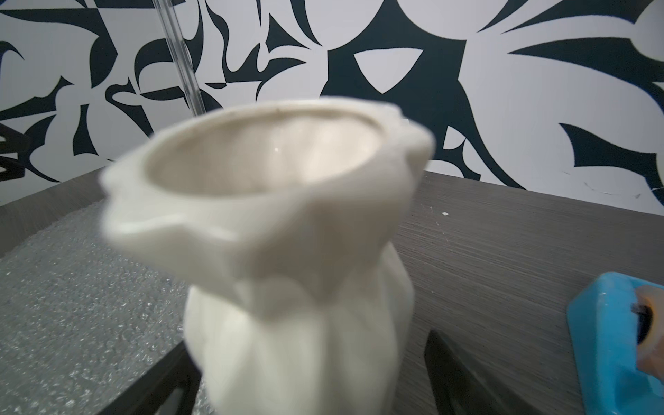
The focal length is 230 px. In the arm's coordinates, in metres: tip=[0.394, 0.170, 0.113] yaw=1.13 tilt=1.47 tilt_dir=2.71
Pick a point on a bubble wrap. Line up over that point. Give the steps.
Bubble wrap: at (91, 310)
Where the gripper would land: below the picture
Error right in the picture ~ -0.244 m
Error up in the picture ~ 0.093 m
Picture right, in the arm's axes = (cos(yaw), sin(yaw)) = (cos(1.13), sin(1.13)) = (0.427, 0.904)
Picture up, in the arm's axes = (-sin(yaw), cos(yaw)) = (-0.904, 0.427)
Move = error right * picture right + error up * picture up = -0.244 * (0.427, 0.904) + 0.093 * (-0.904, 0.427) = (-0.188, -0.181) m
New position = tip + move = (0.394, 0.170) + (-0.188, -0.181) = (0.206, -0.011) m
Length of the move = sqrt((-0.188)**2 + (-0.181)**2) = 0.261 m
Lined up already (within 0.02 m)? 0.261 >= 0.02, so no
